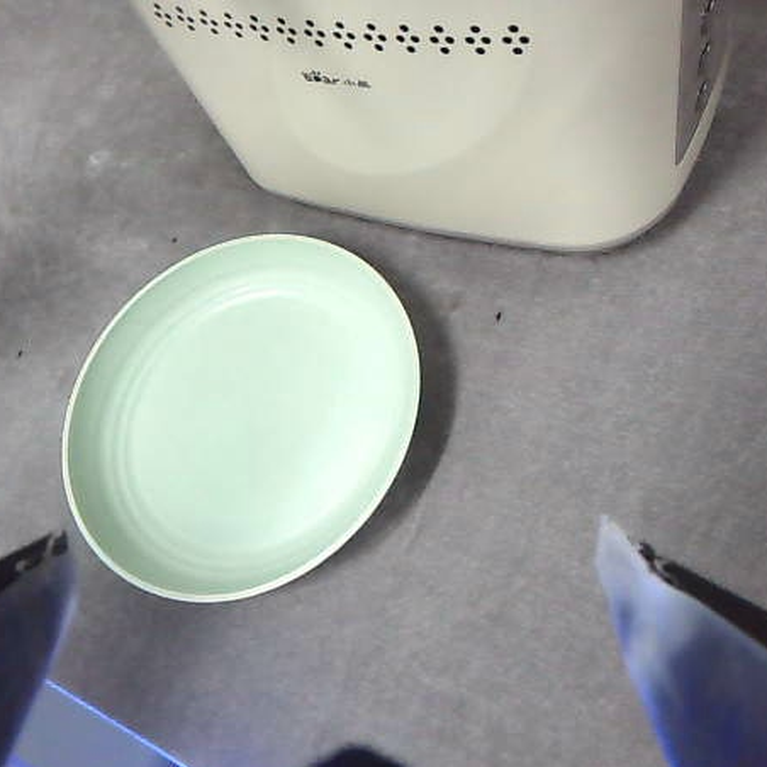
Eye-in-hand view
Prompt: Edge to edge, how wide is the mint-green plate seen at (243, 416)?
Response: I'd estimate 20.0 cm.

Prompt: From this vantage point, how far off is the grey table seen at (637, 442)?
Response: The camera is 34.1 cm from the grey table seen at (637, 442).

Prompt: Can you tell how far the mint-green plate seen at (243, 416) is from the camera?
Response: Estimated at 40.8 cm.

